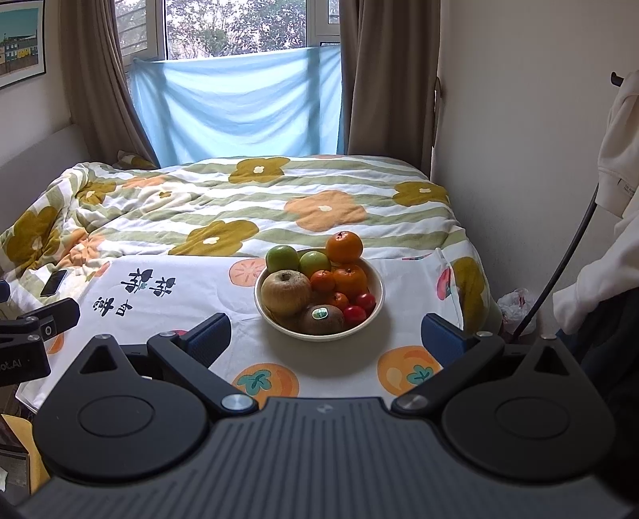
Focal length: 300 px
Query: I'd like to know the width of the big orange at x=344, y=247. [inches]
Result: 2 inches.
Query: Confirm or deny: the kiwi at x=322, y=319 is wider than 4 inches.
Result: Nope.
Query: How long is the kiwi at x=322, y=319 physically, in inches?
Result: 2 inches.
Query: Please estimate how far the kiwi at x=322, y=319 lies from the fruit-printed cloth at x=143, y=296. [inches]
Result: 13 inches.
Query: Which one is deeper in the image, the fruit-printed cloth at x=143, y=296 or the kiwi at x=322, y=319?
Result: The fruit-printed cloth.
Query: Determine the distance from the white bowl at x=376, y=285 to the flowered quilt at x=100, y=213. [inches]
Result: 47 inches.
